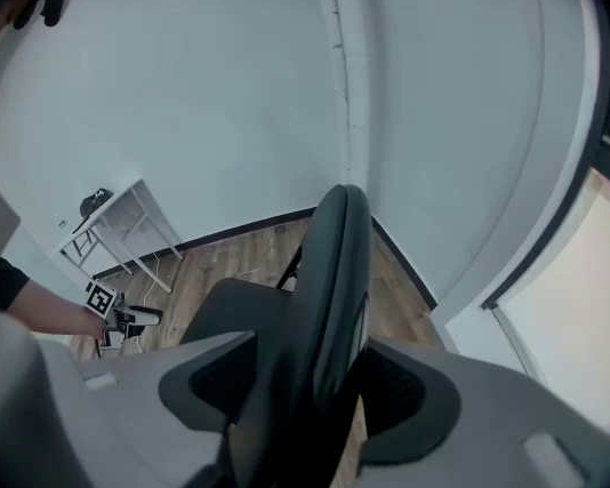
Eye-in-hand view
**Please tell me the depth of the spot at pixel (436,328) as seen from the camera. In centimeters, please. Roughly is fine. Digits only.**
71

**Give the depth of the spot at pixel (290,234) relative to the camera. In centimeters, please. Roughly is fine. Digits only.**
140

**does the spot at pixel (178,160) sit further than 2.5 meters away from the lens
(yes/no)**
no

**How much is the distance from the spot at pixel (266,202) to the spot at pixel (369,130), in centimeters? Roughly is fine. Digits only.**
96

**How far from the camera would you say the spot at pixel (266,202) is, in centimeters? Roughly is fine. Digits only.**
139

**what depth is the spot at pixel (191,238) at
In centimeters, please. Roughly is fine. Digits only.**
147

